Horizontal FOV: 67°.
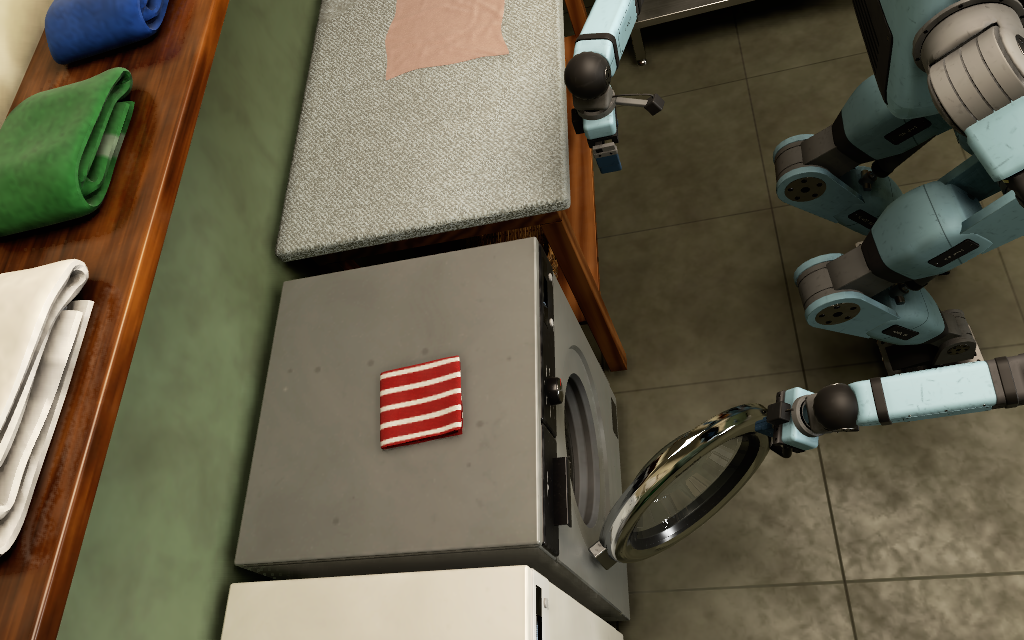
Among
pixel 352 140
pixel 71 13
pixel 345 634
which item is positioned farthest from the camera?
pixel 352 140

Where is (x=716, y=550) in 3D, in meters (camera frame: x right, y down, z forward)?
(0.515, 0.581, 1.967)

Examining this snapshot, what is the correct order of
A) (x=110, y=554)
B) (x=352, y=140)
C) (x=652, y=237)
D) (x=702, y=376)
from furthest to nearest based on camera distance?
(x=652, y=237)
(x=702, y=376)
(x=352, y=140)
(x=110, y=554)

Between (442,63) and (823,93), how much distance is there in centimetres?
137.4

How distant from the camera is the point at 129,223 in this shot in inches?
35.47

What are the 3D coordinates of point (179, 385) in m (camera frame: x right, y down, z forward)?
(-0.580, 0.114, 1.361)

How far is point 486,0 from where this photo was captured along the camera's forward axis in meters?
1.876

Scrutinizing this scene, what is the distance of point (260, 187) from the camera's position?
1.695m

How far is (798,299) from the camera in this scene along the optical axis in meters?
2.217

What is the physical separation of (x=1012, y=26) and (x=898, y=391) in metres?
0.517

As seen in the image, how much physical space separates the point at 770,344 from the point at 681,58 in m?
1.176

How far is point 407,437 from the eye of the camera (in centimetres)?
139.7

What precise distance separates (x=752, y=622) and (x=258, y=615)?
3.806 ft

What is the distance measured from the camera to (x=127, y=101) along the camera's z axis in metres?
1.003

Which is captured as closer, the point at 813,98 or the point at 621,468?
the point at 621,468

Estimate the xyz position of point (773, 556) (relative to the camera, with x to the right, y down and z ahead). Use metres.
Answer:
(0.643, 0.582, 1.920)

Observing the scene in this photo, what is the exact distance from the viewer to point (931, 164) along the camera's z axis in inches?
90.09

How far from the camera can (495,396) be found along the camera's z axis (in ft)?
4.572

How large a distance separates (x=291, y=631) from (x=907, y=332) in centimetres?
143.4

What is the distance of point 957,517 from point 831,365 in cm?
47.1

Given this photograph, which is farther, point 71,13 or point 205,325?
point 205,325

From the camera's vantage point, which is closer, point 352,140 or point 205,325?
point 205,325

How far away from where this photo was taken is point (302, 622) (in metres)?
1.304
